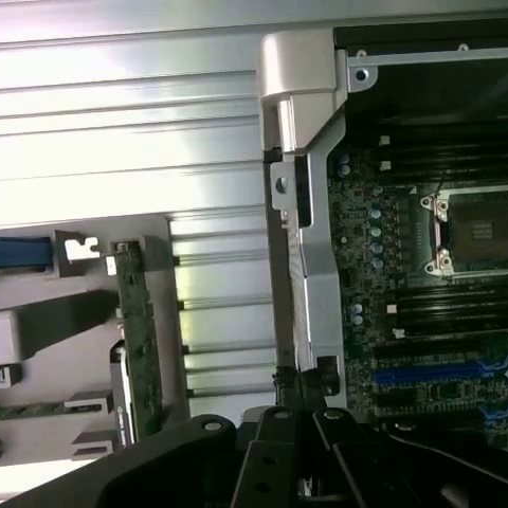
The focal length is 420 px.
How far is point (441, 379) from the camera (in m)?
0.35
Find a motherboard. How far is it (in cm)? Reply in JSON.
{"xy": [473, 237], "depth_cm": 35.1}
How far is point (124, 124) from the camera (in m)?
0.36
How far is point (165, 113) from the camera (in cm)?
36.4
